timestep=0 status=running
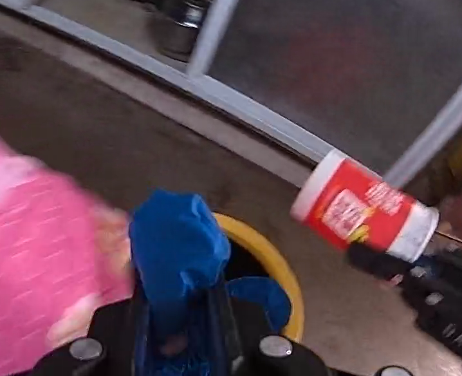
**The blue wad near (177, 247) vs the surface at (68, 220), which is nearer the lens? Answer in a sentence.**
The blue wad near (177, 247) is nearer.

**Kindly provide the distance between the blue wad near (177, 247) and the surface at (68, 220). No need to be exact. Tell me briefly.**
12 centimetres or so.

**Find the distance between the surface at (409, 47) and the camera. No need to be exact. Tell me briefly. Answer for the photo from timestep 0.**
Looks like 75 centimetres.

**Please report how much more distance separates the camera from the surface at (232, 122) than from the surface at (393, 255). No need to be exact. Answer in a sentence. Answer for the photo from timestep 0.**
I'd say 80 centimetres.

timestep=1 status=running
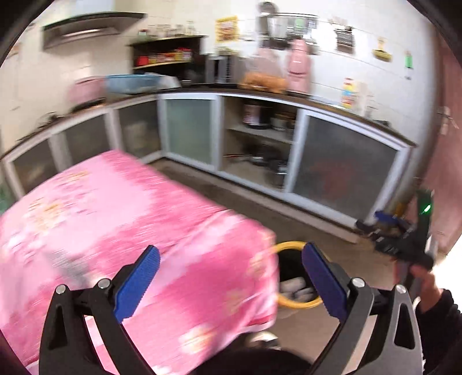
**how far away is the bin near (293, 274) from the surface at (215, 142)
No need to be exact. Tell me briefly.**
About 95 centimetres, straight-line.

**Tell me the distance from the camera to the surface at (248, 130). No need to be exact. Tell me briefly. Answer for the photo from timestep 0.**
Roughly 103 centimetres from the viewpoint.

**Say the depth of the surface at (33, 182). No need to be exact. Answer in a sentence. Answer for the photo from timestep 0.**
It's roughly 21 centimetres from the lens.

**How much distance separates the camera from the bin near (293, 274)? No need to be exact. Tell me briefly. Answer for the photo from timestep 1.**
About 68 centimetres.

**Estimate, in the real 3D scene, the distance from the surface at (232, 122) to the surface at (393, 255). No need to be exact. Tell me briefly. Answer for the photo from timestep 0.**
Looks like 83 centimetres.

